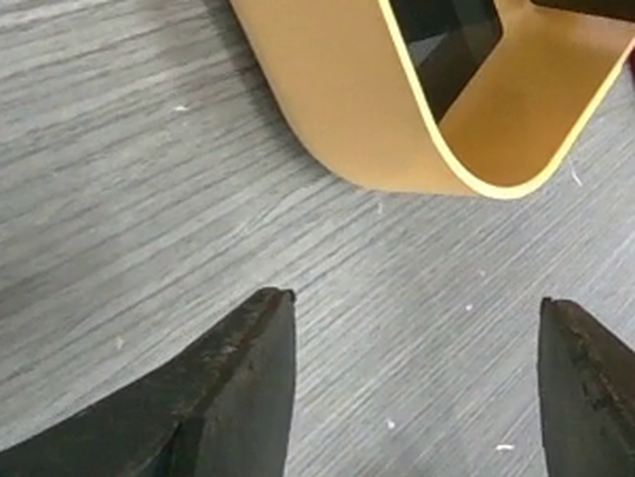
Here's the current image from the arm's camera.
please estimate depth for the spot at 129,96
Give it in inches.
6.7 in
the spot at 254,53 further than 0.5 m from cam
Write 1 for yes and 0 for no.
0
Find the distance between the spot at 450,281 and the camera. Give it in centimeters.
25.4 cm
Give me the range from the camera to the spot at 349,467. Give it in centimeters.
22.4 cm
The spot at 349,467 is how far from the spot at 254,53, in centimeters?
10.1 cm
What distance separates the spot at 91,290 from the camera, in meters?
0.168 m
